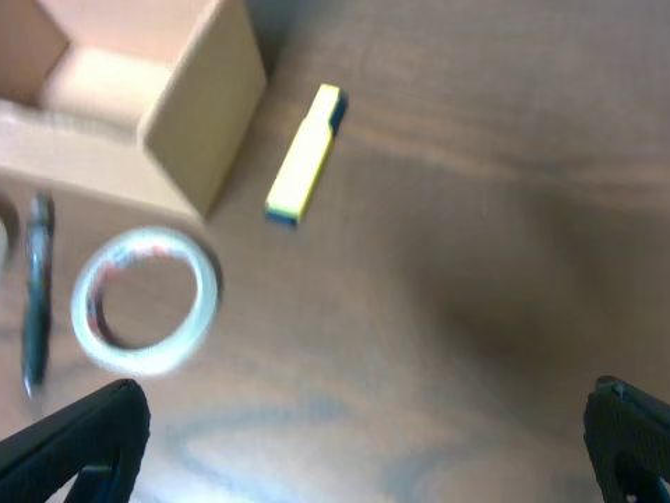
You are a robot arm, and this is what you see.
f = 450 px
Along the viewing direction, how far away is the surface at (250, 227) (inches)? Leave out the unit.
13.0
What's the depth to the surface at (214, 42) (inches)? Leave out the unit.
11.0
Between the surface at (637, 139) and the surface at (397, 377), which is at greater depth?
surface at (637, 139)
depth check: the surface at (591, 348) vs the surface at (630, 88), which is farther
surface at (630, 88)
Along the viewing direction, how far away is the surface at (376, 348) (inches)? Leave out the unit.
11.5
If you stretched a string from the surface at (376, 348) straight to the surface at (214, 42), how long would it be (inches)? Leave out the unit.
8.5
